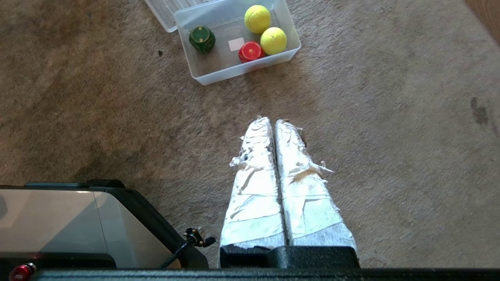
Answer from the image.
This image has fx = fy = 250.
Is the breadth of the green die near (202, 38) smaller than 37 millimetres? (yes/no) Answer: No.
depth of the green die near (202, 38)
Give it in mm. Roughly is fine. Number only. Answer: 606
